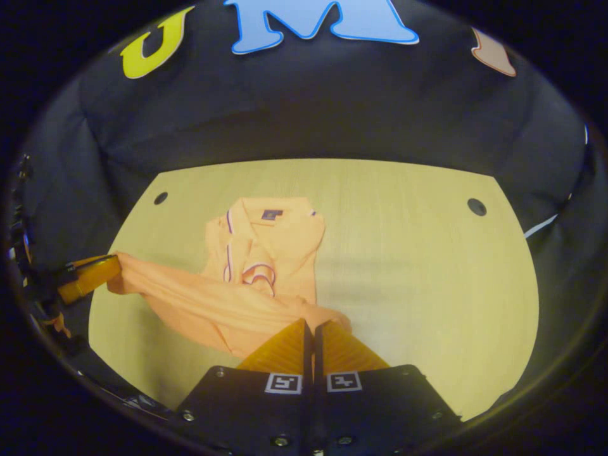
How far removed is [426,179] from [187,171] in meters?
0.718

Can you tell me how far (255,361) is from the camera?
80mm

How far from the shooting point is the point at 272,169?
0.516 m

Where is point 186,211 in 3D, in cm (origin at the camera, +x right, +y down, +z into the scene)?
(-29.9, -5.0, 45.5)

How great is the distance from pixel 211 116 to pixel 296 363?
56.8 cm

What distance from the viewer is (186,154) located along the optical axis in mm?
543

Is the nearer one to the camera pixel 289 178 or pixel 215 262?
pixel 215 262

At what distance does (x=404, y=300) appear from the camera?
262mm

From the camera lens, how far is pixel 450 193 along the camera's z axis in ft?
1.243

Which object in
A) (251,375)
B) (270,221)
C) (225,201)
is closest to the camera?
(251,375)

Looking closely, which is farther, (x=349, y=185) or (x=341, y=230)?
(x=349, y=185)

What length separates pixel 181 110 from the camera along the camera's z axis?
385 millimetres

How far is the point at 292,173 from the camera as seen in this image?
19.39 inches

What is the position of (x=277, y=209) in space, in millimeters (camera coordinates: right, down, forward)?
(-55, -44, 417)

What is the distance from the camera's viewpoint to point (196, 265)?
0.348 metres

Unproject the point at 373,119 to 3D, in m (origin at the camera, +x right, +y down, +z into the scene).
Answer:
(0.149, -0.269, 0.364)

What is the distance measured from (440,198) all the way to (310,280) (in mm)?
345

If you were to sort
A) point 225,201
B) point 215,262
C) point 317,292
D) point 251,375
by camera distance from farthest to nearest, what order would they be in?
point 225,201 > point 215,262 > point 317,292 > point 251,375

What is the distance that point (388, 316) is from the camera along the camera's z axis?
25.1 centimetres

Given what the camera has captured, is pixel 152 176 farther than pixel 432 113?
Yes

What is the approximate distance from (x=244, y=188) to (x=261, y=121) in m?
0.193

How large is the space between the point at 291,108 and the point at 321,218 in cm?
28.4

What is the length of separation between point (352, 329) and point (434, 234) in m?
0.242
